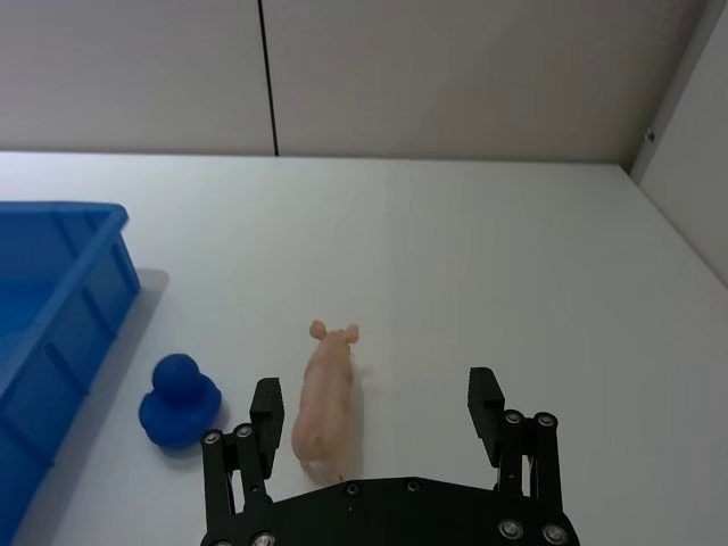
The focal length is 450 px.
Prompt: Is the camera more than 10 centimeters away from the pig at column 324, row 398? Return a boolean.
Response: true

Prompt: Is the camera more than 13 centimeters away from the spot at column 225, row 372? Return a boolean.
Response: true

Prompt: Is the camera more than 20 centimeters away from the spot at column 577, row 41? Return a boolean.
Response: true

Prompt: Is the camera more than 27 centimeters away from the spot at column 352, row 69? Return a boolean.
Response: true

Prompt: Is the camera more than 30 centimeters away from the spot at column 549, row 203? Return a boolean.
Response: true

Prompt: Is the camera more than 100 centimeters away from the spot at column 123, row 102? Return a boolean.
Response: false

